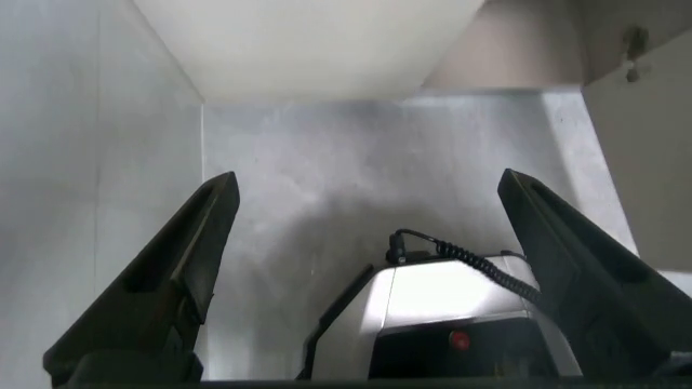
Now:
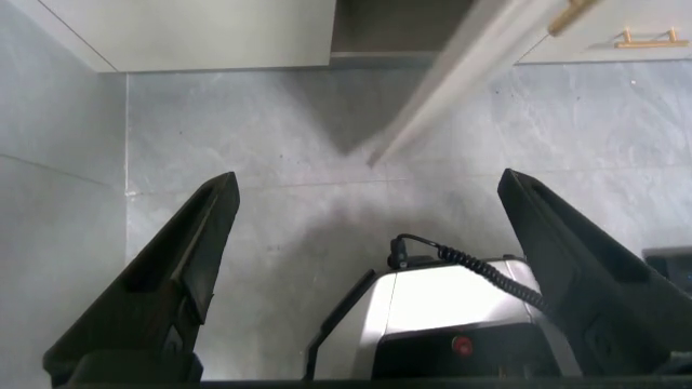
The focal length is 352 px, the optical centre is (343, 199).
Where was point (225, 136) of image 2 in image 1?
[302, 166]
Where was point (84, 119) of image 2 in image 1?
[181, 156]
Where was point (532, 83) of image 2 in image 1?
hidden
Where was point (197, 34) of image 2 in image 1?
[303, 75]
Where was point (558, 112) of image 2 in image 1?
hidden
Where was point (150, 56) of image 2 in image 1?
[247, 94]
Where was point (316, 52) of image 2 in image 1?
[405, 88]
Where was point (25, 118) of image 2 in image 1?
[149, 166]
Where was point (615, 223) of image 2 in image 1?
hidden
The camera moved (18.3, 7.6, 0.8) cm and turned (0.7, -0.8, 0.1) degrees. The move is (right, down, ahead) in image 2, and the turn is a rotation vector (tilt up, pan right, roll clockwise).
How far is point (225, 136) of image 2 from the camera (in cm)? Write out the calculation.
Match in image 1: (302, 166)
Lens distortion: small
Without the rotation = (302, 166) rotated by (-0.7, 0.8, -0.1) degrees = (307, 170)
Disparity in x = 307 - 225 = 82 px
Pixels from centre = 307 - 343 = -36 px
Depth = (focal length * move right - pixels from centre * move ahead) / disparity = (352 * 18.3 - (-36) * 0.8) / 82 = (6441.6 - (-28.8)) / 82 = 6470.4 / 82 = 78.9 cm
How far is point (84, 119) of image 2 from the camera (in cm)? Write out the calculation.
Match in image 1: (181, 156)
Lens distortion: small
Without the rotation = (181, 156) rotated by (-0.7, 0.8, -0.1) degrees = (187, 161)
Disparity in x = 187 - 84 = 103 px
Pixels from centre = 187 - 343 = -156 px
Depth = (focal length * move right - pixels from centre * move ahead) / disparity = (352 * 18.3 - (-156) * 0.8) / 103 = (6441.6 - (-124.8)) / 103 = 6566.4 / 103 = 63.8 cm
